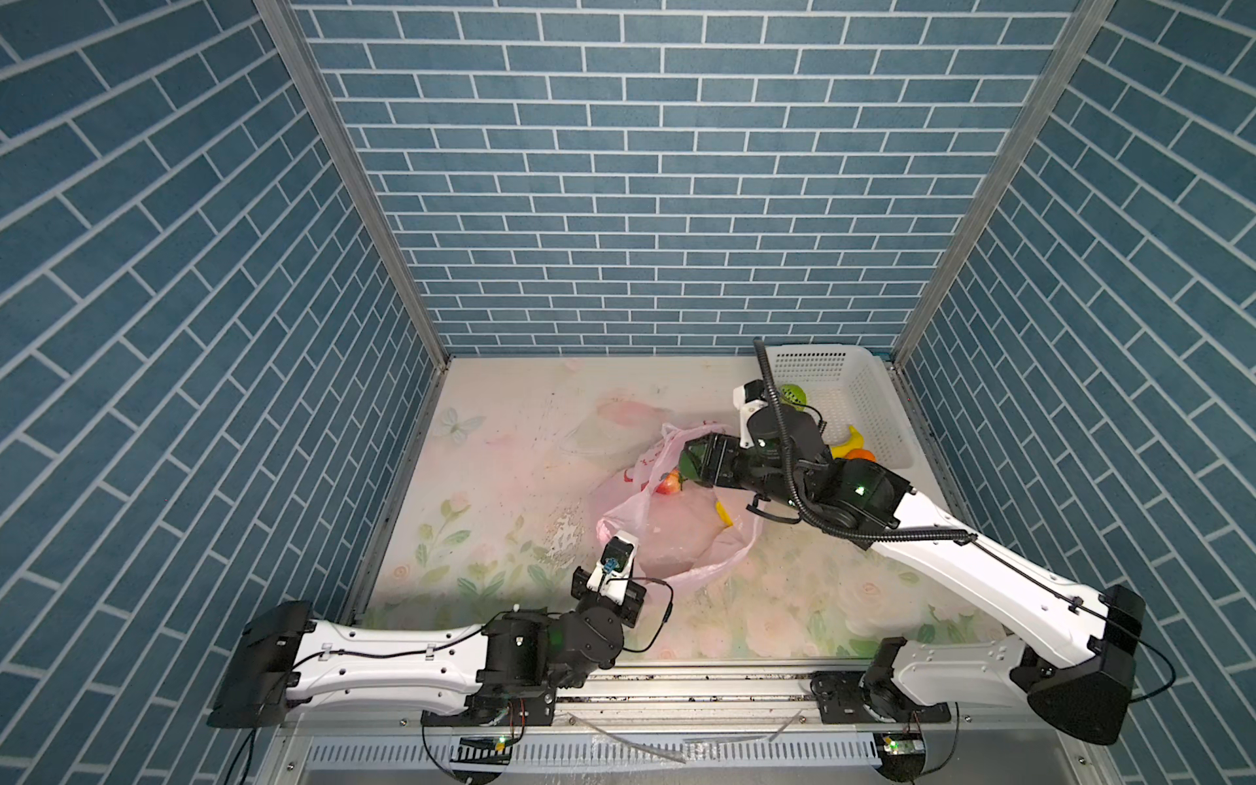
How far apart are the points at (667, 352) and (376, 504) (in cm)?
74.6
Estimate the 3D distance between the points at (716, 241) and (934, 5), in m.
0.49
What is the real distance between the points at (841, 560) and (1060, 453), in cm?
39.4
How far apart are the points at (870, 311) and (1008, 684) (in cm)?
87.1
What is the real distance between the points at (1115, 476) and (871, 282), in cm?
58.4
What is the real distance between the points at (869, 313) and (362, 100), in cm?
112.9
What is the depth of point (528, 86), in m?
0.80
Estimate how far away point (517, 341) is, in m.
1.25
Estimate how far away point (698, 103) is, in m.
0.82
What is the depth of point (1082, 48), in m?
0.75
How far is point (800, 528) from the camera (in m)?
0.95
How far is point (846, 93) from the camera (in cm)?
81.7
